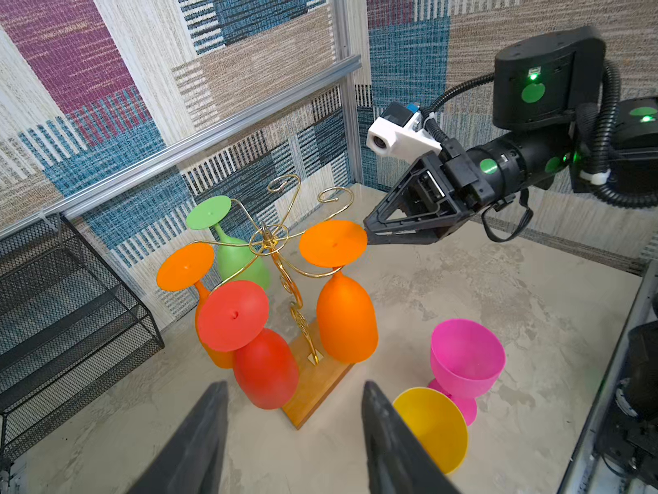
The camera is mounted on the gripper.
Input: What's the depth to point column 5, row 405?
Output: around 474 millimetres
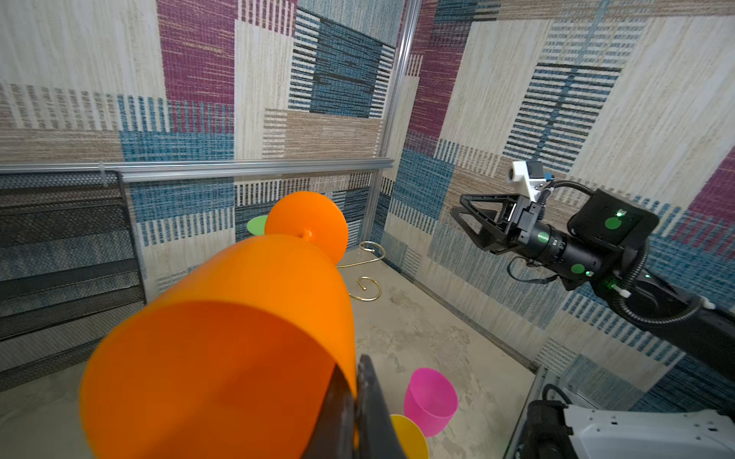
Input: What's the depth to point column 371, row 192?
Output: around 1091 millimetres
